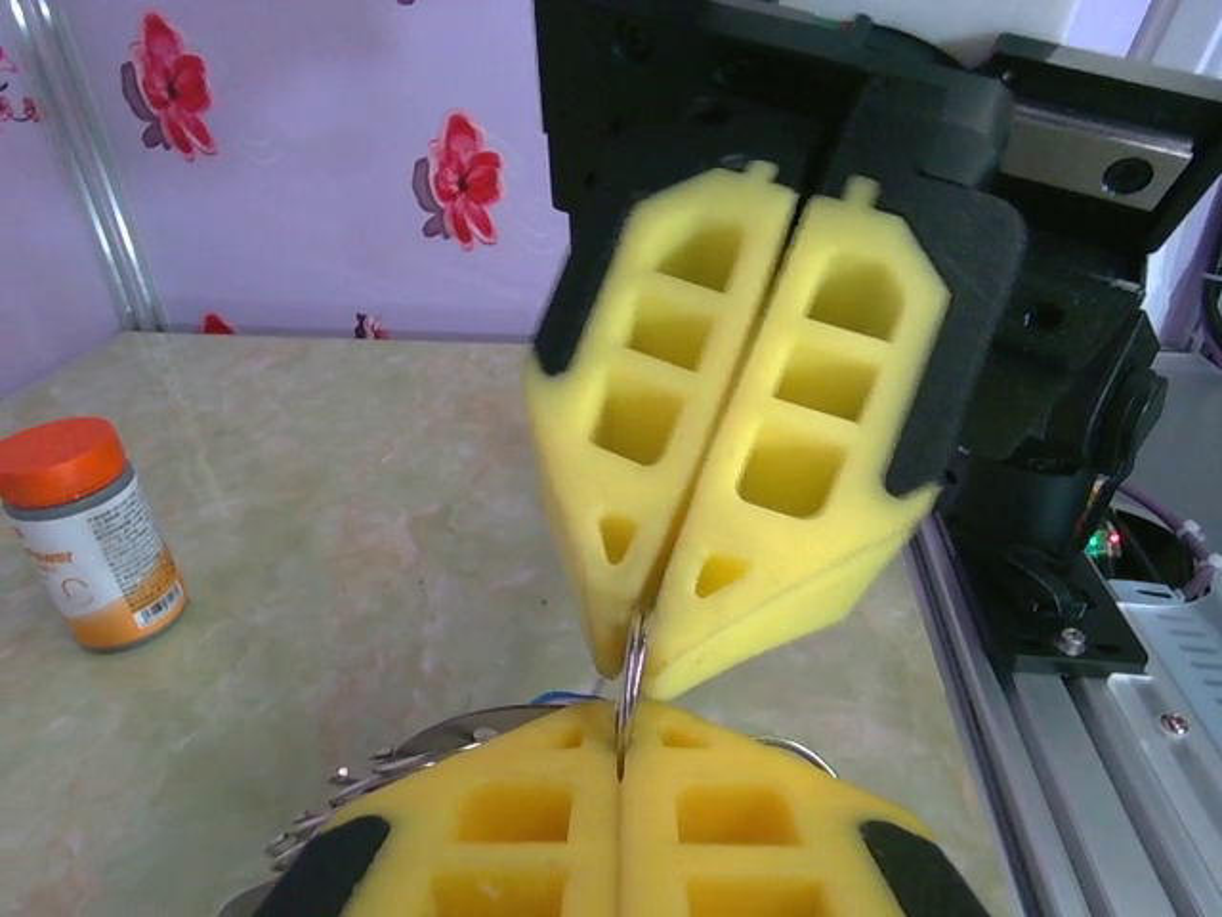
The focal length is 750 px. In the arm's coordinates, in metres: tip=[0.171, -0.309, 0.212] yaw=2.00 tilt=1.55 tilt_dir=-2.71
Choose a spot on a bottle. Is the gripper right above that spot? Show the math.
Bottle: pixel (69, 488)
Spot straight below the gripper: (619, 692)
Offset right in the image ~ -0.249 m
Offset up in the image ~ 0.205 m
Image right, in the arm's axes = (cos(yaw), sin(yaw)) = (cos(2.00), sin(2.00)) = (-0.416, 0.909)
Image up, in the arm's axes = (-sin(yaw), cos(yaw)) = (-0.909, -0.416)
Move = offset right * image right + offset up * image up = -0.249 * (-0.416, 0.909) + 0.205 * (-0.909, -0.416) = (-0.083, -0.312) m
Goal = tip + move = (0.171, -0.309) + (-0.083, -0.312) = (0.088, -0.621) m
Distance to move = sqrt((-0.083)**2 + (-0.312)**2) = 0.323 m
Lined up (within 0.02 m)? 0.323 >= 0.02, so no
